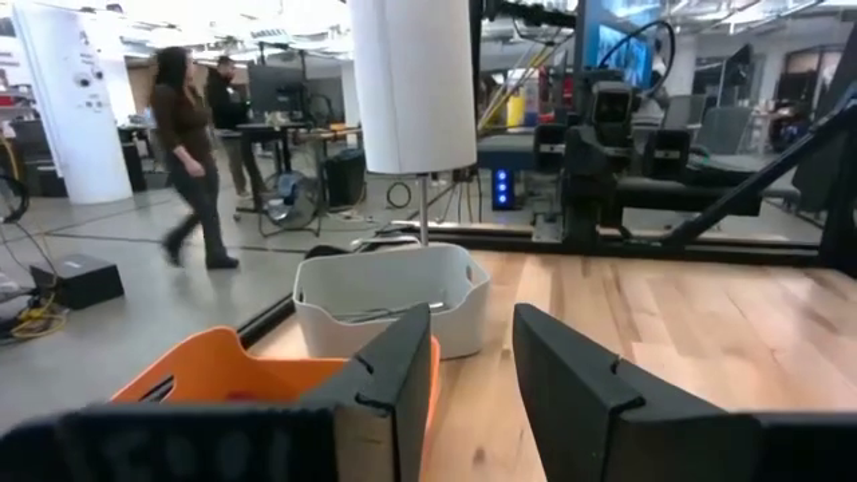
<question>Along the approach direction, how far is the small white bin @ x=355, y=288 past the fingertips (m)?</question>
<answer>0.30 metres.</answer>
<question>On which side, left or right, of the fingers is the small white bin?</question>
<answer>Left.</answer>
